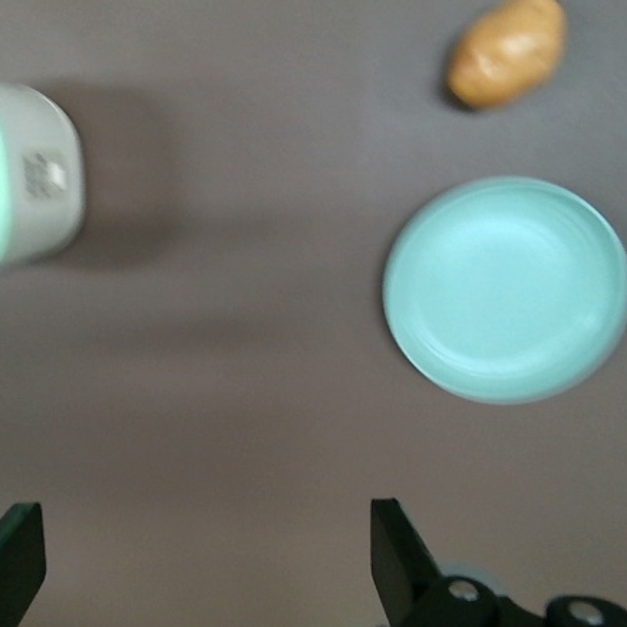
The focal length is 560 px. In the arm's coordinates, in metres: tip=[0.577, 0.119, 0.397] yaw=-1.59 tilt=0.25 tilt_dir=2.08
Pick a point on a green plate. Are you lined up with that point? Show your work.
Green plate: pixel (507, 287)
Spot straight below the gripper: (328, 256)
Offset right in the picture ~ 0.158 m
Offset up in the picture ~ -0.024 m
Picture right, in the arm's axes = (cos(yaw), sin(yaw)) = (cos(-1.59), sin(-1.59)) = (-0.019, -1.000)
Picture up, in the arm's axes = (-sin(yaw), cos(yaw)) = (1.000, -0.019)
Move = offset right * picture right + offset up * picture up = 0.158 * (-0.019, -1.000) + (-0.024) * (1.000, -0.019) = (-0.027, -0.158) m
New position = tip + move = (0.577, 0.119) + (-0.027, -0.158) = (0.550, -0.039) m
Length of the move = sqrt((-0.027)**2 + (-0.158)**2) = 0.160 m
Lined up (within 0.02 m)? 0.160 >= 0.02, so no
